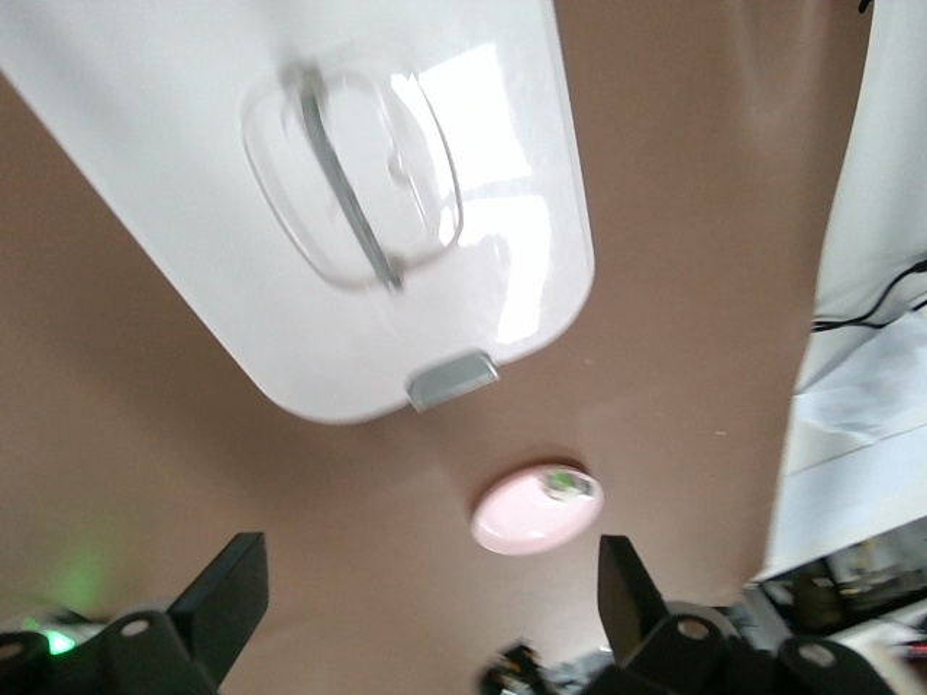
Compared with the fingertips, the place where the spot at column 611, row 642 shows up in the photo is lower.
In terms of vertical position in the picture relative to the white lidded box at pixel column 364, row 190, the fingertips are further down.
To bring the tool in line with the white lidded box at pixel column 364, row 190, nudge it left.
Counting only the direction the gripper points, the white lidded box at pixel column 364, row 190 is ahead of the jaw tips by 15 cm.
